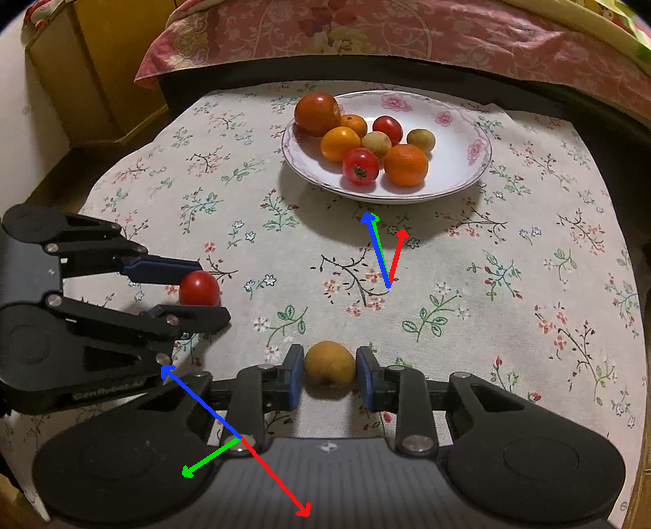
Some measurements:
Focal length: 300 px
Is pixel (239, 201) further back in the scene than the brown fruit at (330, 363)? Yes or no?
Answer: Yes.
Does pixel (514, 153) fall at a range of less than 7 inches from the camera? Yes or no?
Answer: No.
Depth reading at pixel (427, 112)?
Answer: ~11 inches.
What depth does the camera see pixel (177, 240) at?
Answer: ~9 inches.
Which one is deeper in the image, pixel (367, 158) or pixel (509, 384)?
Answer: Pixel (367, 158).
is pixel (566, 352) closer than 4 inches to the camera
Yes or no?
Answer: No.
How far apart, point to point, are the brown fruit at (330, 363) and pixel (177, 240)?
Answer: ~7 inches.
